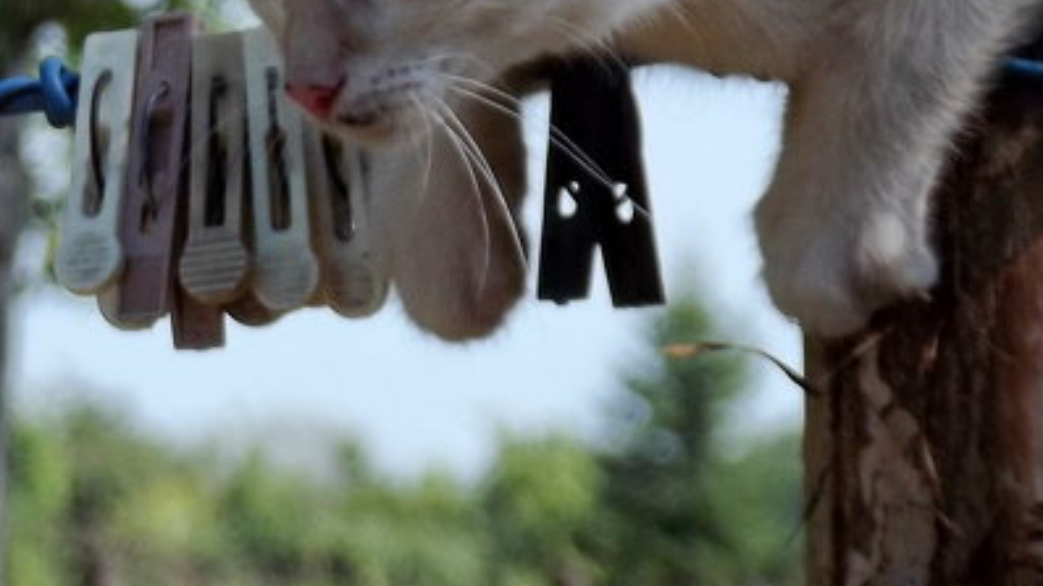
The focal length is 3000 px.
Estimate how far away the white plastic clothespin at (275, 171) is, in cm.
231.8
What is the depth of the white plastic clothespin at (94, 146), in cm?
238.7
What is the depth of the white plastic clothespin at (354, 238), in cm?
233.2
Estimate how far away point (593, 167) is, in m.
2.283
